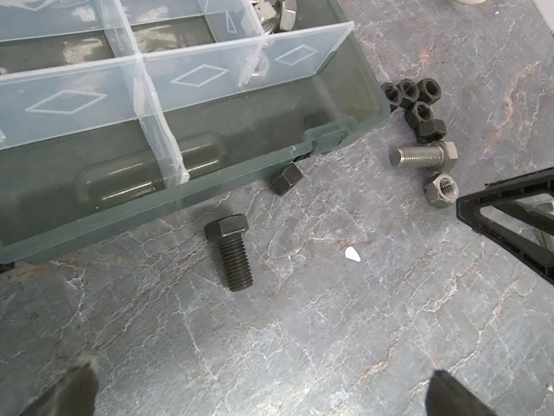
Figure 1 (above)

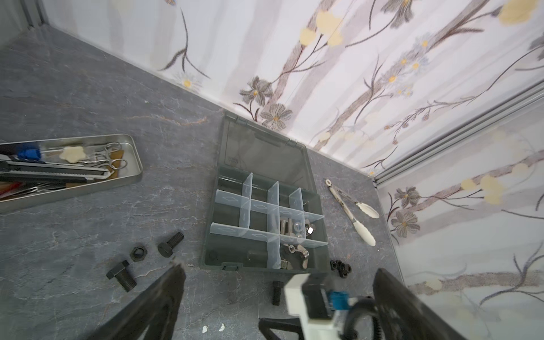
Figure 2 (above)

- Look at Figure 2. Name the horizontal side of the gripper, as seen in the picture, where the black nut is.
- Left.
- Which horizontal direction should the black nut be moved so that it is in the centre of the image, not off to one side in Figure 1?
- Left.
